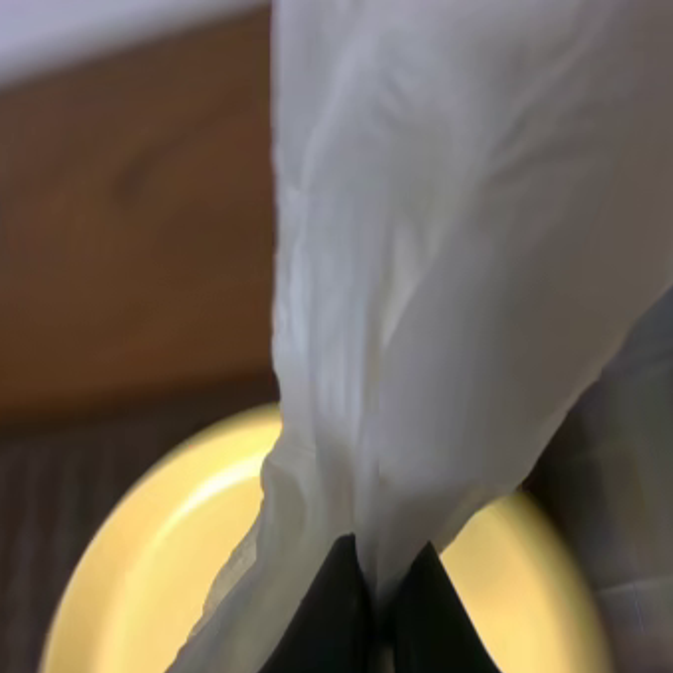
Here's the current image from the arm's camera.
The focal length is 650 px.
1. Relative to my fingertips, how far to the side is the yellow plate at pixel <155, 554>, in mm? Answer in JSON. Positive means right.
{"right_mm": -84}
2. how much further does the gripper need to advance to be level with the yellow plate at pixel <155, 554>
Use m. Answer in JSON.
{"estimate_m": 0.119}
